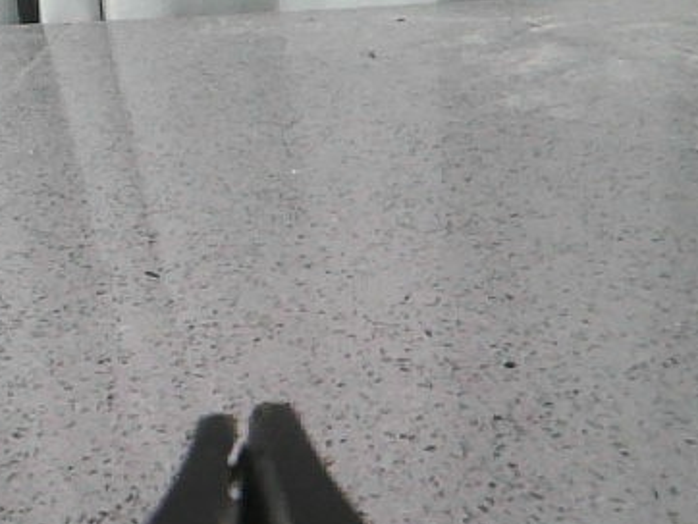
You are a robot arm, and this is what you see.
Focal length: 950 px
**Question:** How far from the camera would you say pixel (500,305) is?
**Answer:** about 30.6 centimetres

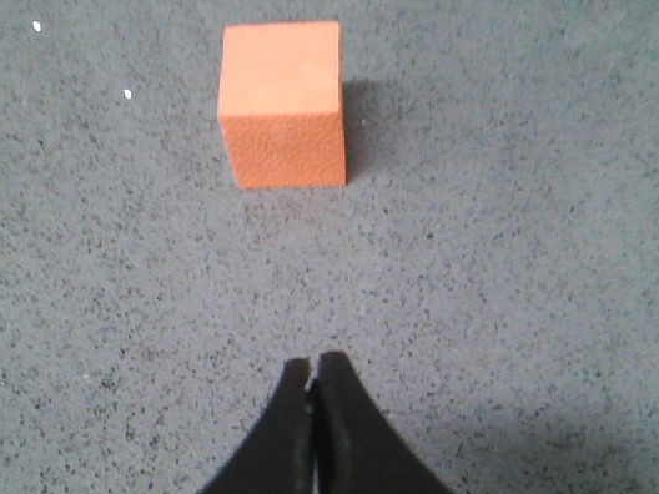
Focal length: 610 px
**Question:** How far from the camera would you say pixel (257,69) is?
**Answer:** about 29.7 centimetres

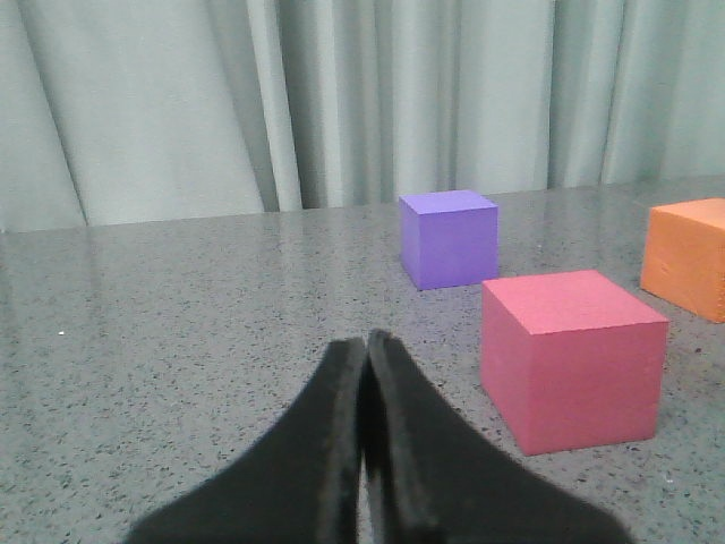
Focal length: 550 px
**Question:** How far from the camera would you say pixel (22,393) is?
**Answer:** about 30.9 centimetres

